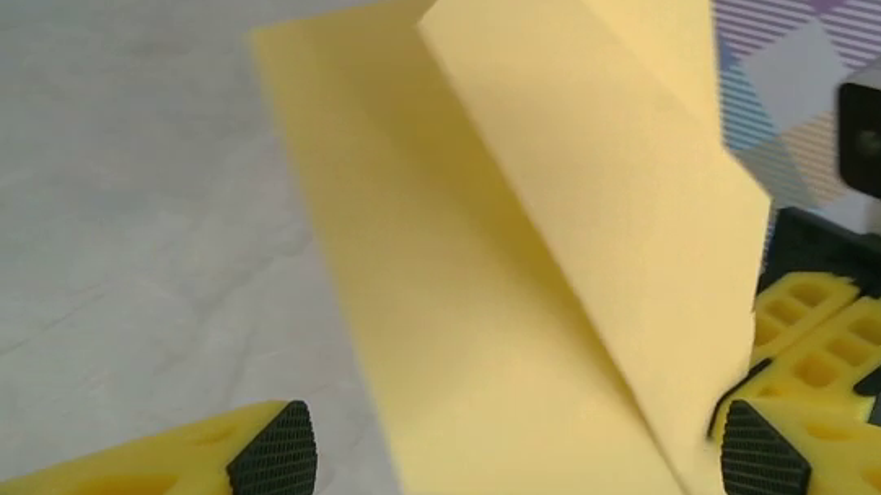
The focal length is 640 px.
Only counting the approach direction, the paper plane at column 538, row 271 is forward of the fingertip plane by 4.6 cm.
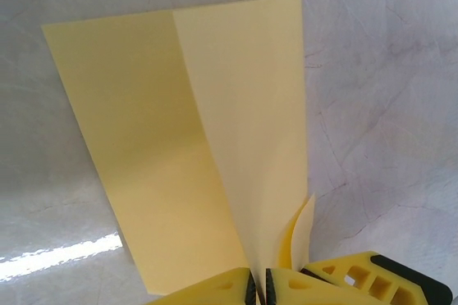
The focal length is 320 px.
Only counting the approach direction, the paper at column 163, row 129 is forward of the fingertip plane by 3.8 cm.
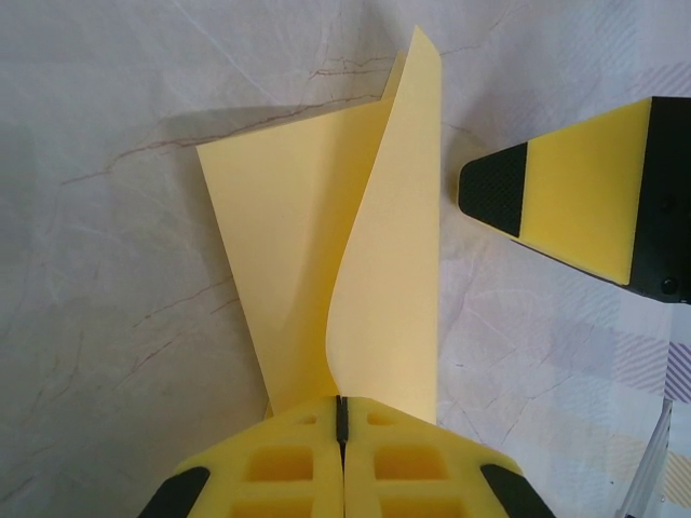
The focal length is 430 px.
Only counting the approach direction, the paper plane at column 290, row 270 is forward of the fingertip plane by 0.8 cm.
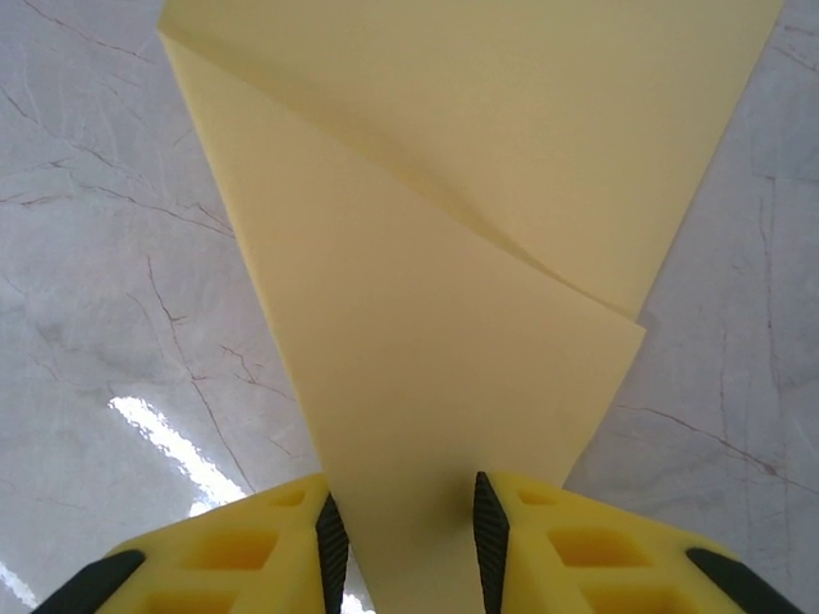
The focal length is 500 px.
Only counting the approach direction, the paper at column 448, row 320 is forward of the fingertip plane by 2.6 cm.
